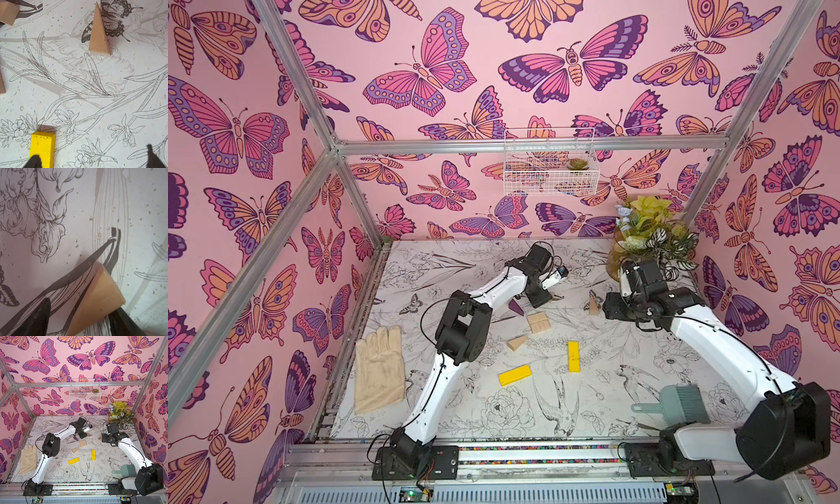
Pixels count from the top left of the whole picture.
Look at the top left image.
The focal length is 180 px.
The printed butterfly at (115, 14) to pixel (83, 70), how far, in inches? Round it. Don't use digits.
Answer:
three inches
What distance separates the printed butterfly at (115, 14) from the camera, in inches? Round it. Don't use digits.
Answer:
ten inches
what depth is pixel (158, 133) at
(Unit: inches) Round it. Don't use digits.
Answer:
nine inches
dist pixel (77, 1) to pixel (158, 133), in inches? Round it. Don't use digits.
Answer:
eight inches
